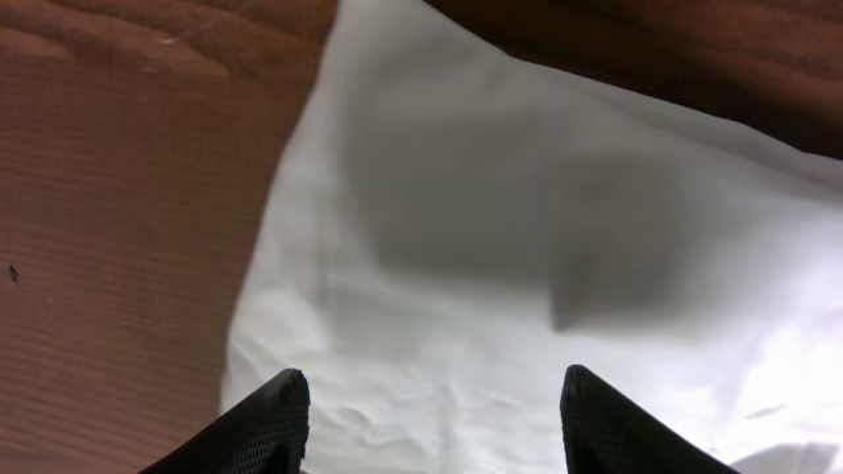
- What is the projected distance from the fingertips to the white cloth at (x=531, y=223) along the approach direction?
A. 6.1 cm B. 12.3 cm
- A
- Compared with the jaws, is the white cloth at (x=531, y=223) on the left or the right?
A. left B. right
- B
